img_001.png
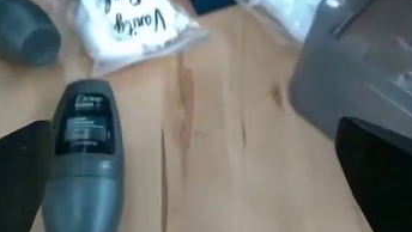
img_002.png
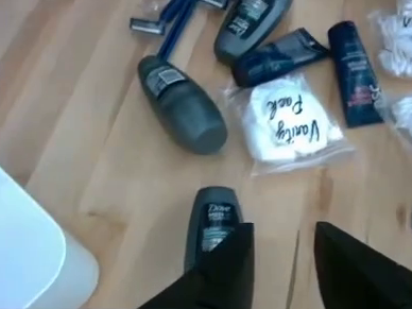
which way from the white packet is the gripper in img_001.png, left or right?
Right
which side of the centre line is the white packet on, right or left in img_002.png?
Right
